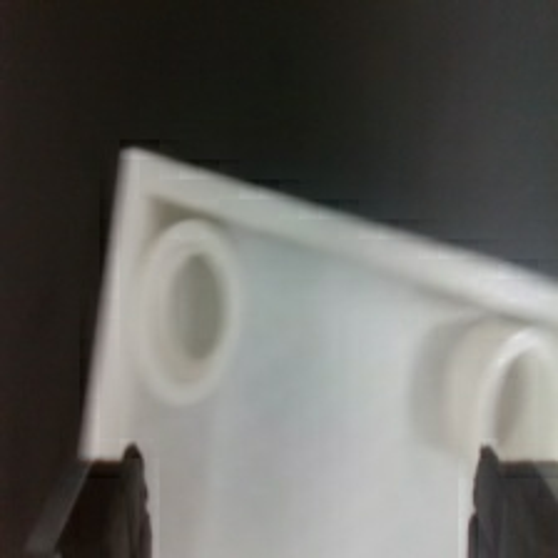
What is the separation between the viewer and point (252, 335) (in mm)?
160

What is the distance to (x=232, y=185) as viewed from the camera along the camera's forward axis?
0.521 feet

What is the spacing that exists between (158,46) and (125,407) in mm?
82

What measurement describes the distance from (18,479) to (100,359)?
41mm

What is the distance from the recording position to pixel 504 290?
0.538 feet

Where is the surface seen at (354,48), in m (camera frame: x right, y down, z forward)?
(0.029, -0.051, 0.158)

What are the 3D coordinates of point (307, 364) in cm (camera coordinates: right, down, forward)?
(1.0, 2.1, 16.1)

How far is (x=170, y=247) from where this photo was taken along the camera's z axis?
15.8 centimetres

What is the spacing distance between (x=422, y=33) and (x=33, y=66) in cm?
15.4

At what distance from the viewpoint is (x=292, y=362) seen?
0.161 metres

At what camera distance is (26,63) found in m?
0.155

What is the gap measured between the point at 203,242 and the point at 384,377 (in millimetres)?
81

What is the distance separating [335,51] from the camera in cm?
15.8

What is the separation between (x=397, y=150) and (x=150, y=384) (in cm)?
11.2

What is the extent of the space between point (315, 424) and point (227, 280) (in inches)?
1.92

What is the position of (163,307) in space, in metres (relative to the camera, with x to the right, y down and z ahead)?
(-0.048, 0.007, 0.158)

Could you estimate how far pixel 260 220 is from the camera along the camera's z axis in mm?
159

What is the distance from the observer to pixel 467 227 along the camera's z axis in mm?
163
